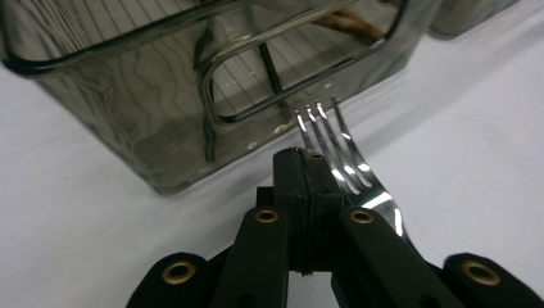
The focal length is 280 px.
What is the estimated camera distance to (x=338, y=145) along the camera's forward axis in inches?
5.18

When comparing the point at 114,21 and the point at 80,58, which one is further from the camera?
the point at 114,21

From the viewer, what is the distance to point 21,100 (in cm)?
15.1

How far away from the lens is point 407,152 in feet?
0.436

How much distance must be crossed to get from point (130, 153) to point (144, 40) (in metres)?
0.041

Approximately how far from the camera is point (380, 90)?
0.494 ft

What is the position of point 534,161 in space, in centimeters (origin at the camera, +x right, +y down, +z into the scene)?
(12.3, 0.3, 12.9)

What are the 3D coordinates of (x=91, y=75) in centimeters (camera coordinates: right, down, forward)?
(-3.9, -1.7, 6.0)

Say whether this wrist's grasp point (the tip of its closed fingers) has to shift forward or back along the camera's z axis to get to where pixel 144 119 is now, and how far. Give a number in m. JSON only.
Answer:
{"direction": "back", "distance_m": 0.035}

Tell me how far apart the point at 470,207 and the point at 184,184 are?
12.4cm

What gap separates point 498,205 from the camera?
0.393 ft

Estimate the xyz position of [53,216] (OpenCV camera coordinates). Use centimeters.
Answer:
(-9.6, 2.7, 12.1)

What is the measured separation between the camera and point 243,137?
0.116m

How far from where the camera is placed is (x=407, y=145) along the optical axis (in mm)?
134

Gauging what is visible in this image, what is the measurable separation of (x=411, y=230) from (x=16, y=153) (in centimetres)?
18.8

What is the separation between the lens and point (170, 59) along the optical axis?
0.068 meters

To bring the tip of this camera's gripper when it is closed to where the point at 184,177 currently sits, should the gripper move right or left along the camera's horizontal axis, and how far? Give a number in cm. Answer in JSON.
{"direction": "left", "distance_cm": 4.6}

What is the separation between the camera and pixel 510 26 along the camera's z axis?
171mm

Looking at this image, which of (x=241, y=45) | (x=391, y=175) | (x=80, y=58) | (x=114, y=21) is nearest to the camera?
(x=80, y=58)

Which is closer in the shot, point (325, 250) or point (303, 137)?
point (325, 250)

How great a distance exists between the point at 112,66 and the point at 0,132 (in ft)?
0.429

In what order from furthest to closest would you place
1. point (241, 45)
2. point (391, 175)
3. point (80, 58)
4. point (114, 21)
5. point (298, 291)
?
point (114, 21) → point (391, 175) → point (298, 291) → point (241, 45) → point (80, 58)

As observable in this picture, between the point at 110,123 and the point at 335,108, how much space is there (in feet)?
0.335

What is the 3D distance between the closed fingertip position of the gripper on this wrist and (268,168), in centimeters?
2.0

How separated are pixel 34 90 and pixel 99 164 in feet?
0.224

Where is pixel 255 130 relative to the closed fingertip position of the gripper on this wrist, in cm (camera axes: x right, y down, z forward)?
(-1.6, -1.7, 0.3)

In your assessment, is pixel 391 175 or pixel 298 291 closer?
pixel 298 291
